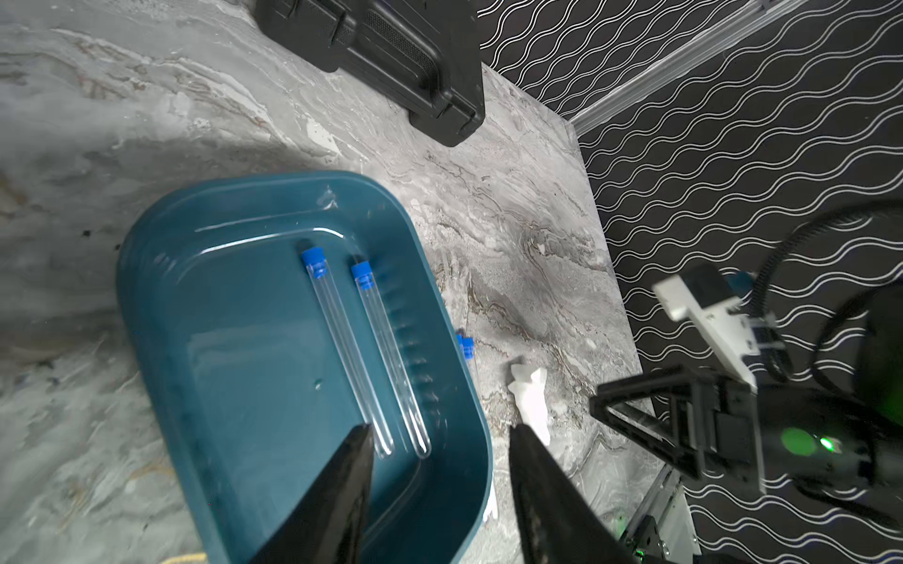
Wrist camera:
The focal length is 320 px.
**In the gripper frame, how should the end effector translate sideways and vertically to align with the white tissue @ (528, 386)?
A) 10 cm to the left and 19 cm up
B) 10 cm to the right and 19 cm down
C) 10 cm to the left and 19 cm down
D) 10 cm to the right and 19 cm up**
B

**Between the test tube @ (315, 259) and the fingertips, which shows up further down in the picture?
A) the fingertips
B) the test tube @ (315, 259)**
A

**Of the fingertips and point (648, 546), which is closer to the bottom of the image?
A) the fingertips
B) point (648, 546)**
B

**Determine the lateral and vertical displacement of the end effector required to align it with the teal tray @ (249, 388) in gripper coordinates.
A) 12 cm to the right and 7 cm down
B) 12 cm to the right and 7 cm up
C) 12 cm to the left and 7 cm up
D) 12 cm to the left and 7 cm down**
D

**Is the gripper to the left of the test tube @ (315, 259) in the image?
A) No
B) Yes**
A

